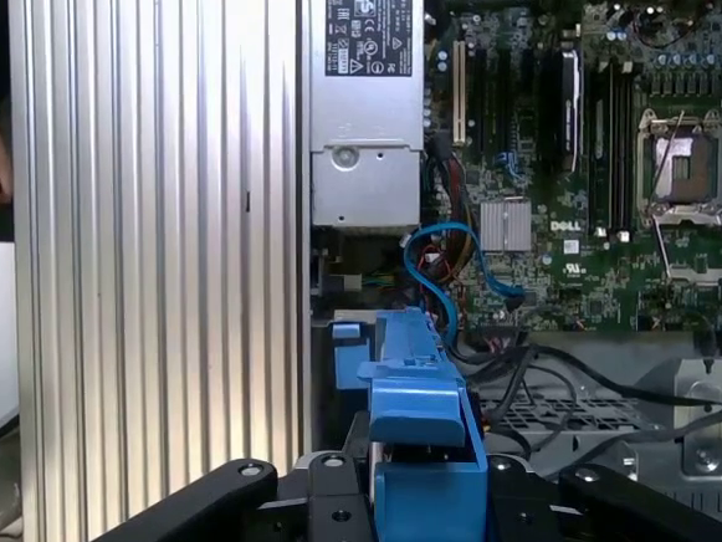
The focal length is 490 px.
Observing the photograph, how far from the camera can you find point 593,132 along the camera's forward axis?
417mm

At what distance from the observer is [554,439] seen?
35.3cm

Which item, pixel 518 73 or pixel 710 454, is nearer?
pixel 710 454

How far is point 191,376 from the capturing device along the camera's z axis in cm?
45.2

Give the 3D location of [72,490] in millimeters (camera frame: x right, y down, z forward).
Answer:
(-270, 205, 454)

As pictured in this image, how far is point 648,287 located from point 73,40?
1.855 ft

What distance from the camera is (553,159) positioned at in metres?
0.382

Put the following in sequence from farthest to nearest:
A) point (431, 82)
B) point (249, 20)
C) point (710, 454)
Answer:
point (249, 20) > point (431, 82) > point (710, 454)

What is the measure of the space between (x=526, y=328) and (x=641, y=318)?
0.104 m

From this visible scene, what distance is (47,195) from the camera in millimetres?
452

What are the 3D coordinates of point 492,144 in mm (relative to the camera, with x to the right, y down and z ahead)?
(114, -109, 425)

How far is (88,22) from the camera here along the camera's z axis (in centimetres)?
45.2

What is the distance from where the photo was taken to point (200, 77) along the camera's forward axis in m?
0.452

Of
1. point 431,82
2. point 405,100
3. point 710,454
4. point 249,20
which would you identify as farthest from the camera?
point 249,20

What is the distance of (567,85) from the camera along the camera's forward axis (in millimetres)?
357

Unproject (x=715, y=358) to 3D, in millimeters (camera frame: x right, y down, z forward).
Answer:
(258, 64, 351)

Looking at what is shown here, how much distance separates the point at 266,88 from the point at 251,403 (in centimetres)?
28.9

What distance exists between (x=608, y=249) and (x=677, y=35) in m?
0.193

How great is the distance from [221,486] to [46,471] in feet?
1.534

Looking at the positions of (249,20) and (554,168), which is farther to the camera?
(249,20)

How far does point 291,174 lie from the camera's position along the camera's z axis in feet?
1.467

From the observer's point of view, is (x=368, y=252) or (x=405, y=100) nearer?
(x=405, y=100)

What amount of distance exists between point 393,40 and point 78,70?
329 mm
